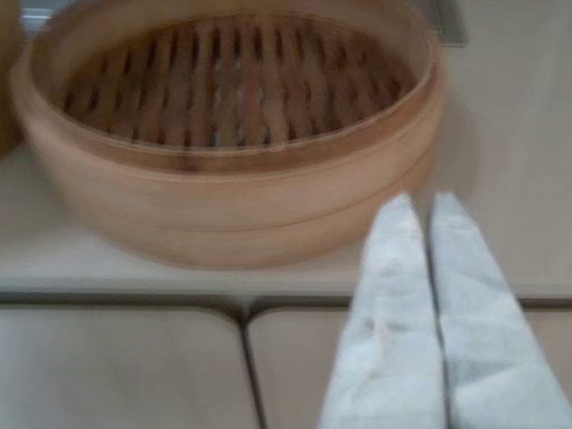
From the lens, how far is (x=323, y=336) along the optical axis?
0.351 metres

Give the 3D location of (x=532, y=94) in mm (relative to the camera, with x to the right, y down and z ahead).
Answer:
(212, -104, 453)

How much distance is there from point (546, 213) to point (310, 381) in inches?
7.99

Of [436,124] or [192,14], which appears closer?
[436,124]

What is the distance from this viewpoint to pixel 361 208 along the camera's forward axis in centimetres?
31.2

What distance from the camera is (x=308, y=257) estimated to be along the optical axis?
32.0 centimetres

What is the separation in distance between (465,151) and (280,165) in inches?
7.35

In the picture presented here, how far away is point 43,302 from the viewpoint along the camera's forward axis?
352 millimetres

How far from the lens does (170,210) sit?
0.939 feet

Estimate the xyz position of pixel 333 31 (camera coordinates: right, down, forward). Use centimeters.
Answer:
(4.1, -15.4, 47.0)

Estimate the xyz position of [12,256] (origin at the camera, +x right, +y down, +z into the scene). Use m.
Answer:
(-0.156, 0.025, 0.348)

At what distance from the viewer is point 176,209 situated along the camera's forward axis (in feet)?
0.937

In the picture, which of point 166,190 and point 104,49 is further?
point 104,49

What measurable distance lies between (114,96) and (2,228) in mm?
116

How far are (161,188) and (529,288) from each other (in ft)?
0.710

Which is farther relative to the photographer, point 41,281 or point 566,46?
point 566,46

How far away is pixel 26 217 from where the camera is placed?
370 mm

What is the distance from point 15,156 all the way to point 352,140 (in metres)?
0.252

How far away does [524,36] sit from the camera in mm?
525

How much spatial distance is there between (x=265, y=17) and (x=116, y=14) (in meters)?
0.118

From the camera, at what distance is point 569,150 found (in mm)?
398
